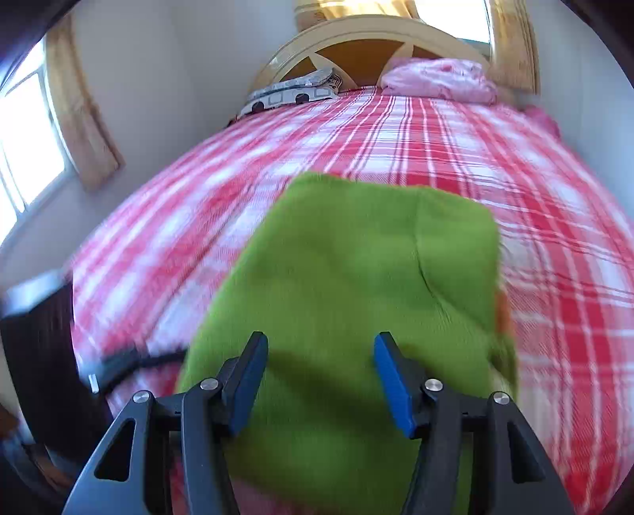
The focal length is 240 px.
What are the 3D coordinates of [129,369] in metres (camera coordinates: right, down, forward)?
(-0.170, 0.086, 0.156)

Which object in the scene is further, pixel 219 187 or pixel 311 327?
pixel 219 187

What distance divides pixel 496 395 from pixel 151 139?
1.966 meters

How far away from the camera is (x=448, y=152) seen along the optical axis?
0.355 m

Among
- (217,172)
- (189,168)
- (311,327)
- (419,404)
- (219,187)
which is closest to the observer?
(419,404)

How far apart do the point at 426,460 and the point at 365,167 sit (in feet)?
1.244

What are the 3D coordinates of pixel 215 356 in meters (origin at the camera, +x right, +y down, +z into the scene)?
(-0.064, 0.052, 0.134)

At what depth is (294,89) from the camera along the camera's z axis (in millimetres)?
1044

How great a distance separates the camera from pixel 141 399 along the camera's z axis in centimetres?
6.0

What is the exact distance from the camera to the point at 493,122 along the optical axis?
0.495 m

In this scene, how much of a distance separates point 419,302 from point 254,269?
4.66 inches

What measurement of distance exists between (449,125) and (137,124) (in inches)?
70.94

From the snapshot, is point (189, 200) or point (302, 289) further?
point (189, 200)

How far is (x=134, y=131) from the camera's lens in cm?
106.7

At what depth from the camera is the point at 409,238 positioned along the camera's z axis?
180mm

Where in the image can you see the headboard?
(365, 44)

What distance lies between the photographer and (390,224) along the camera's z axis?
196 mm

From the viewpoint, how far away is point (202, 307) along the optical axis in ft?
0.748
